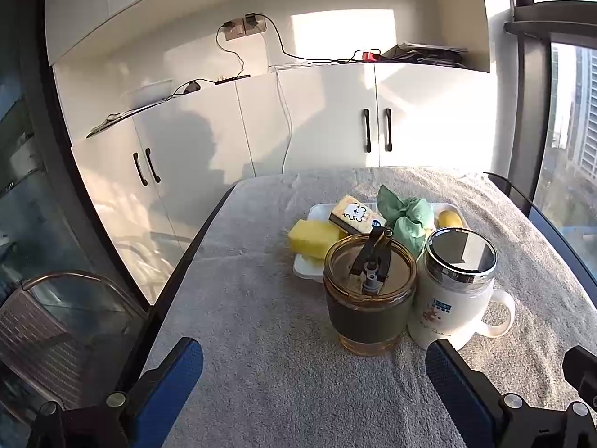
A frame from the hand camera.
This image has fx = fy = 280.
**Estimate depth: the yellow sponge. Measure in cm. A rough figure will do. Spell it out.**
Thirty-nine centimetres.

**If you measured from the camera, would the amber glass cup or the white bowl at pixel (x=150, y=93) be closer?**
The amber glass cup.

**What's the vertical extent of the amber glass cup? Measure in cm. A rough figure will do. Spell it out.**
Eleven centimetres.

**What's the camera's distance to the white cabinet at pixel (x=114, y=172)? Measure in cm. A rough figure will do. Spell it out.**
Eighty-one centimetres.

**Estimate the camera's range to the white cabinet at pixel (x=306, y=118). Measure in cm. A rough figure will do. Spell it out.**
Seventy centimetres.

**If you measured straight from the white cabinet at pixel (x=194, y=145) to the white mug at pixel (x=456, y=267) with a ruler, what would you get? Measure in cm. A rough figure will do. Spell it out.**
Eighty-two centimetres.

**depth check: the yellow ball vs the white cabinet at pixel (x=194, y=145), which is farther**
The white cabinet.

